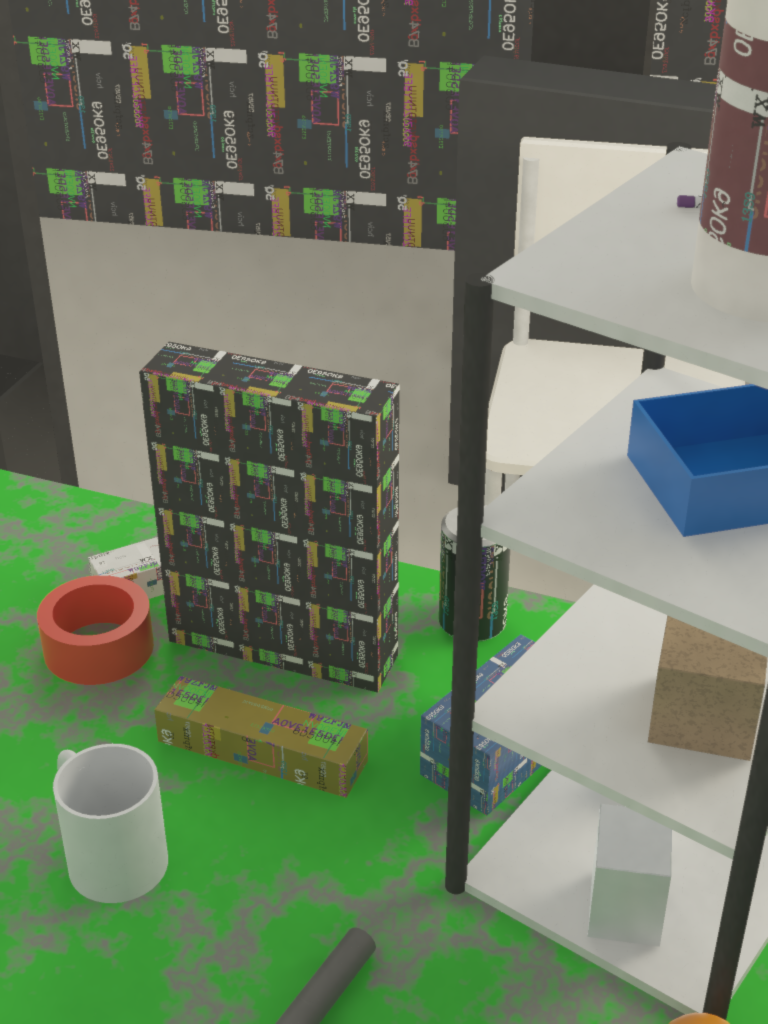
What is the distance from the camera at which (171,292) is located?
154.98 inches

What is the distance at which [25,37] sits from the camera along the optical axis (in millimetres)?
4013

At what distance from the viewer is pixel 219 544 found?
52.86 inches

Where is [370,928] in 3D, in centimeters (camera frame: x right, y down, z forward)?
(-1.0, 32.3, 116.0)

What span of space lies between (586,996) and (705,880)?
14.6cm

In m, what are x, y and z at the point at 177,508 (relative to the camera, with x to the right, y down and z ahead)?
(-0.185, -0.003, 1.336)

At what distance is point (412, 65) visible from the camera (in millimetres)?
3858

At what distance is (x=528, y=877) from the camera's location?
118.8cm

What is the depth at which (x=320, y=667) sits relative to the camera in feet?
4.545

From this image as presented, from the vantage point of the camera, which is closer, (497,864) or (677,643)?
(677,643)

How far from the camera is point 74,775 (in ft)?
3.886

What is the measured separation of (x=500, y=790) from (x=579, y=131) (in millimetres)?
1698

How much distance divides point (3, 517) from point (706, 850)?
2.700 ft

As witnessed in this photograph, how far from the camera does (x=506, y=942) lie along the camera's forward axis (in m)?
1.149

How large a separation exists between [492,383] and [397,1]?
1284 millimetres

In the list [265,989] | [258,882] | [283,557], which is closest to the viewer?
[265,989]

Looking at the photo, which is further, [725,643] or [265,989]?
[265,989]

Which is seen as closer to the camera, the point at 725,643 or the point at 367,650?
the point at 725,643

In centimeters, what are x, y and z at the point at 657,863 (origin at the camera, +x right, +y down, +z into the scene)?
(20.1, 25.8, 109.6)

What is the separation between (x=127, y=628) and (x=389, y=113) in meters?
2.826

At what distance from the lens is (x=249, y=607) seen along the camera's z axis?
1.374 meters

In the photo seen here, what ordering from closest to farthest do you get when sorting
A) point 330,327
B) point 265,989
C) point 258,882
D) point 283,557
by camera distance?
point 265,989 < point 258,882 < point 283,557 < point 330,327

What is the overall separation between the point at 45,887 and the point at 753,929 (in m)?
0.556
